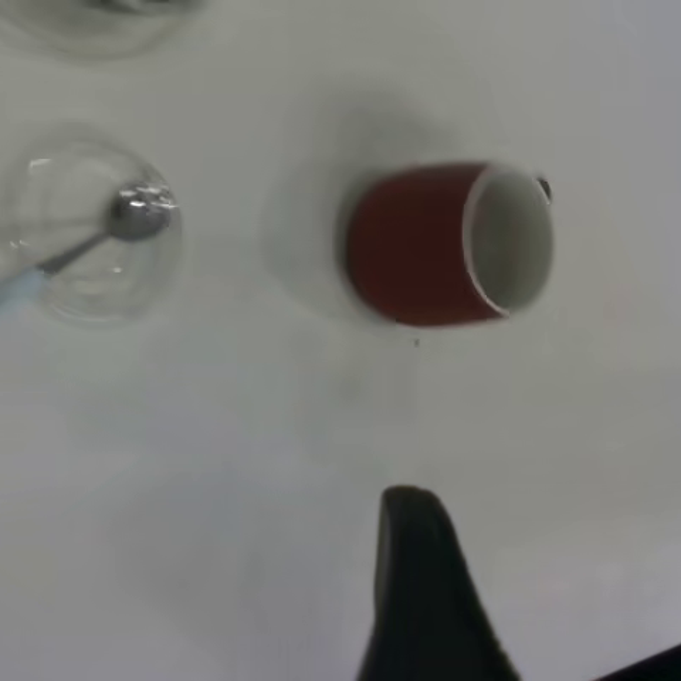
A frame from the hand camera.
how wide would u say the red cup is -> I'd put it at 116 millimeters.
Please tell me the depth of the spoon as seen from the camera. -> Approximately 389 millimeters.
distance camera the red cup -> Somewhere near 449 millimeters.
